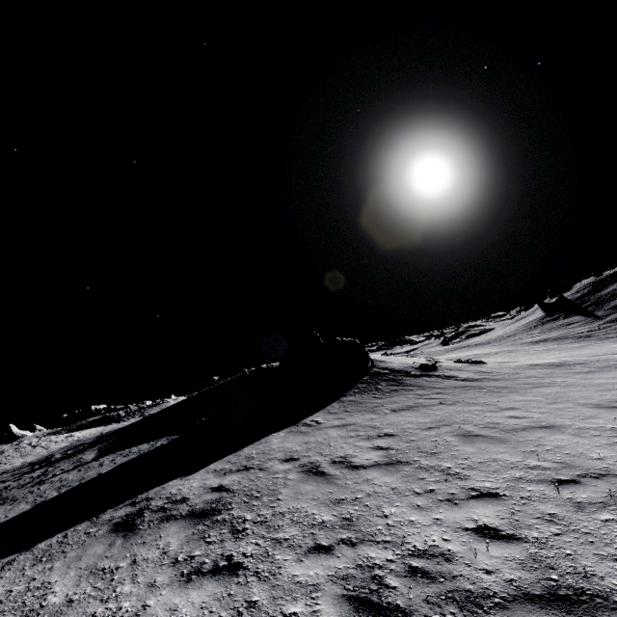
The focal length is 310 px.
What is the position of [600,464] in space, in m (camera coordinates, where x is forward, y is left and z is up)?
(5.42, -5.13, -2.74)

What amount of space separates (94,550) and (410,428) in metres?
7.98

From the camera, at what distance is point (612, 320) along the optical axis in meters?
36.0

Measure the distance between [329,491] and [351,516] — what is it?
1.12 meters

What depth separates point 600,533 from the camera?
377cm

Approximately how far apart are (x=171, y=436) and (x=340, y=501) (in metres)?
12.8

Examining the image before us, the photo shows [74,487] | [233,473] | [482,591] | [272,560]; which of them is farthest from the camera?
[74,487]

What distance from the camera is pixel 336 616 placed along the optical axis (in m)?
3.21

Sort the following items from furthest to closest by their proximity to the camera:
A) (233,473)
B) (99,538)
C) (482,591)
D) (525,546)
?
(233,473) → (99,538) → (525,546) → (482,591)

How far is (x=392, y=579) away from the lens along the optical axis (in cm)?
358

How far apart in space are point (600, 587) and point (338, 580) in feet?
8.67

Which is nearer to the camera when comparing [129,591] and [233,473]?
[129,591]

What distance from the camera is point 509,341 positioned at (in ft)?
147

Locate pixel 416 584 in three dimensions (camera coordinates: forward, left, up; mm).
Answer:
(3451, -1213, -3090)

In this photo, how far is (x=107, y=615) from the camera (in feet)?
13.0

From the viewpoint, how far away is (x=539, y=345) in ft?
112

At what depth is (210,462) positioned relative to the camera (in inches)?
385

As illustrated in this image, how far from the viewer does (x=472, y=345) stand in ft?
183

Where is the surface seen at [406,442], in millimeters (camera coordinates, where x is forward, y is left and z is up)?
(8180, -2594, -3566)

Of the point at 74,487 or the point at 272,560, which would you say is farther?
the point at 74,487

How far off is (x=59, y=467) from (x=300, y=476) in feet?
48.2

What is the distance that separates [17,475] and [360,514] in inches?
827
